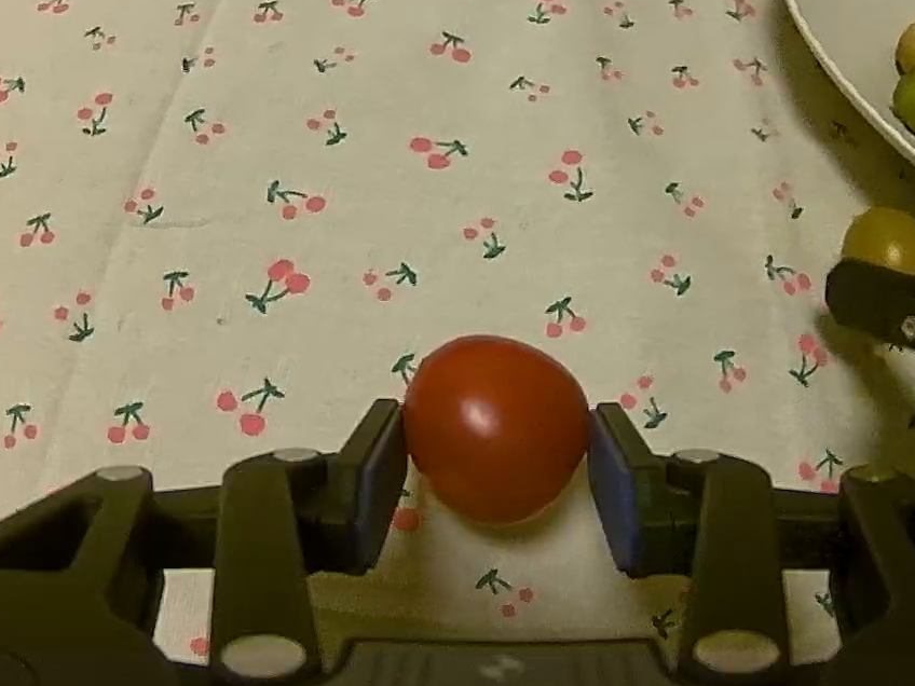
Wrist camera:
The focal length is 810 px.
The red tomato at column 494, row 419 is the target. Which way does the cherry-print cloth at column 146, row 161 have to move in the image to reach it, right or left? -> right
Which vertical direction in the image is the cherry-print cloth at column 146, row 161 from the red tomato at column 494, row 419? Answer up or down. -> up
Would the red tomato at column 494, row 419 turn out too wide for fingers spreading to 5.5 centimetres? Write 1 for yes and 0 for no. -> 0
